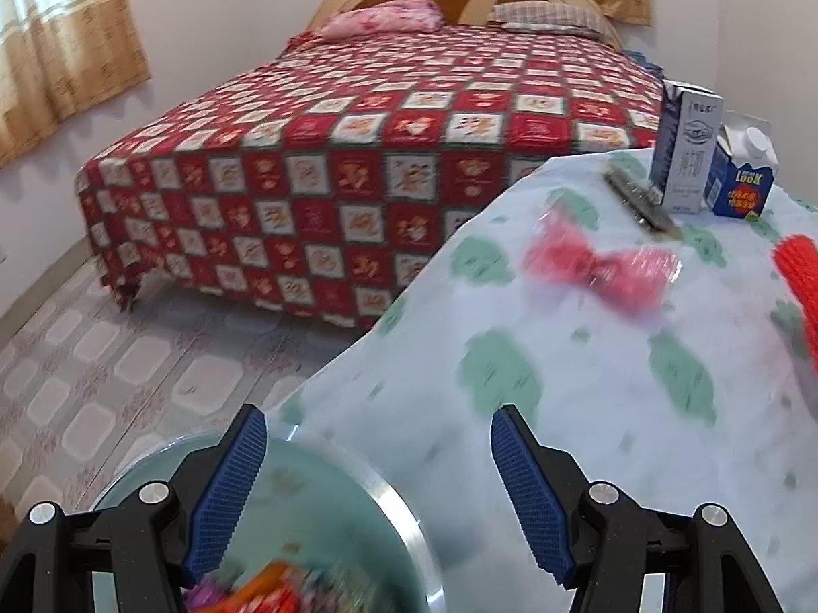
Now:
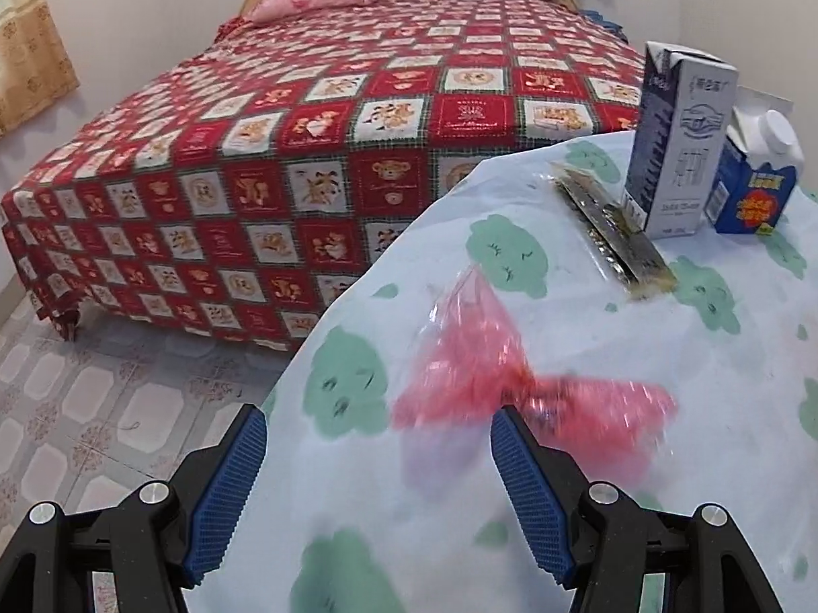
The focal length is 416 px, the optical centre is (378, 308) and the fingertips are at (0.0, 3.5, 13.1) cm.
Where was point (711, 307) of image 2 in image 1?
[706, 250]
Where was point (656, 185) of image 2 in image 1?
[668, 173]
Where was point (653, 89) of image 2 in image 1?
[667, 111]
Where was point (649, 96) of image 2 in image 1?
[664, 115]
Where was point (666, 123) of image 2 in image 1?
[674, 132]
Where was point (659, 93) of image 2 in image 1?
[670, 113]
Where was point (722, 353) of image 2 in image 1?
[712, 275]
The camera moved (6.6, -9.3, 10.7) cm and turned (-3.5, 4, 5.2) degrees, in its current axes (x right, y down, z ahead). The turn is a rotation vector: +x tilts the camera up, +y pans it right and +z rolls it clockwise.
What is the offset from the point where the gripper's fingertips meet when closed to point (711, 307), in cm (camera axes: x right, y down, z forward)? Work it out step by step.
Match in image 1: (706, 250)
Lens distortion: too large to triangulate
Depth by eye ≈ 18.8 cm
Right of the camera ≈ 19.8 cm
Down from the camera ≈ 0.0 cm
Offset = (right, down, depth) - fingertips = (19.8, 0.0, 18.8) - (0.0, 3.5, 13.1) = (19.8, -3.5, 5.7) cm
Would closing now pinch that exact spot? no
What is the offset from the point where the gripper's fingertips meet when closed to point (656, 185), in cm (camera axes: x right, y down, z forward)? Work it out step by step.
Match in image 1: (668, 173)
Lens distortion: too large to triangulate
Depth by eye ≈ 20.9 cm
Right of the camera ≈ 17.4 cm
Down from the camera ≈ -7.7 cm
Offset = (right, down, depth) - fingertips = (17.4, -7.7, 20.9) - (0.0, 3.5, 13.1) = (17.4, -11.2, 7.8) cm
Would closing now pinch that exact spot? no
